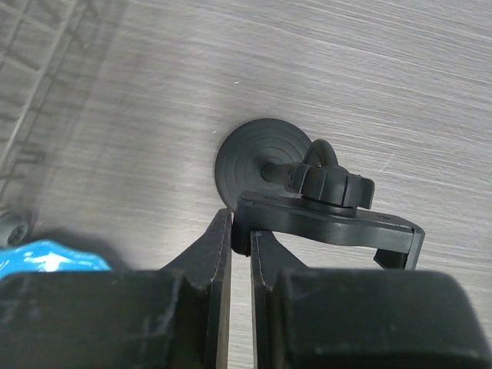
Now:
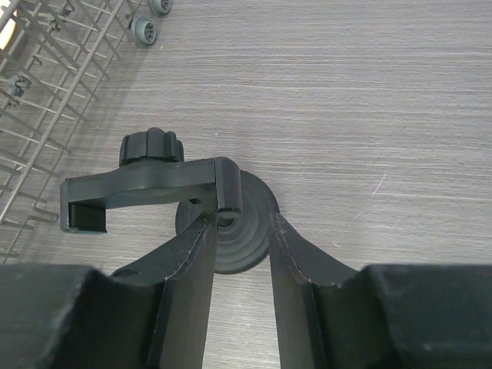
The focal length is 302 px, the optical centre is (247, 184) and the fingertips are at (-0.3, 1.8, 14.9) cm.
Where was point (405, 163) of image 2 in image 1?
[412, 146]
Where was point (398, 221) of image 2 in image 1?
[394, 198]
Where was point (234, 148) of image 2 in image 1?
[256, 104]
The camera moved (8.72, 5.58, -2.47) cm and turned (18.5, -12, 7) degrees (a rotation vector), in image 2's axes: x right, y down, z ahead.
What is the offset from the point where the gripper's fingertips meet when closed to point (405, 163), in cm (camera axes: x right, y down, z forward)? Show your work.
In image 1: (412, 146)
Lens distortion: small
Without the rotation = (412, 146) rotated by (-18.5, 12, -7) degrees = (506, 219)
Parallax in x = 506 - 405 = 101 px
Pixels from centre = 506 - 247 = 259 px
Depth = (focal length * move right - pixels from centre * move ahead) / parallax = (302 * 8.72 - 259 * (-2.47)) / 101 = (2633.44 - (-639.73)) / 101 = 3273.17 / 101 = 32.4 cm
Right of the camera ≈ 17.1 cm
Down from the camera ≈ -2.3 cm
Offset = (right, down, depth) - fingertips = (17.1, -2.3, 32.4) - (-0.3, 1.8, 14.9) = (17.4, -4.1, 17.5) cm
Between the fingers? no
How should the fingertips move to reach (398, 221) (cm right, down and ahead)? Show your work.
In image 1: (394, 198)
Lens distortion: small
Without the rotation = (394, 198) rotated by (-18.5, 12, -7) degrees = (504, 284)
Parallax in x = 504 - 398 = 106 px
Pixels from centre = 504 - 247 = 257 px
Depth = (focal length * move right - pixels from centre * move ahead) / parallax = (302 * 8.72 - 257 * (-2.47)) / 106 = (2633.44 - (-634.79)) / 106 = 3268.23 / 106 = 30.8 cm
Right of the camera ≈ 15.6 cm
Down from the camera ≈ 3.8 cm
Offset = (right, down, depth) - fingertips = (15.6, 3.8, 30.8) - (-0.3, 1.8, 14.9) = (15.9, 2.0, 15.9) cm
Between the fingers? no
